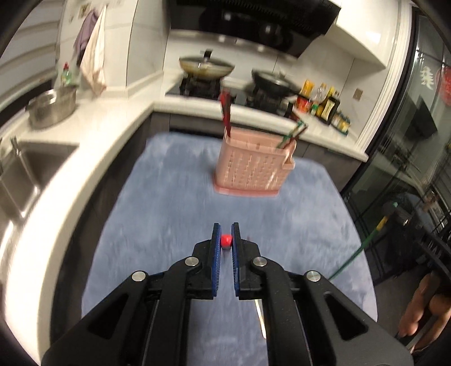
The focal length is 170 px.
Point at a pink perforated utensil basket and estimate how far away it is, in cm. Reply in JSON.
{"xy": [251, 167], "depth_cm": 38.4}
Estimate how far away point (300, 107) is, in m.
1.084
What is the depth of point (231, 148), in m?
0.348
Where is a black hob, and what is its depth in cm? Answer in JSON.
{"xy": [251, 98], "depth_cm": 80.8}
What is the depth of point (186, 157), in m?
0.501
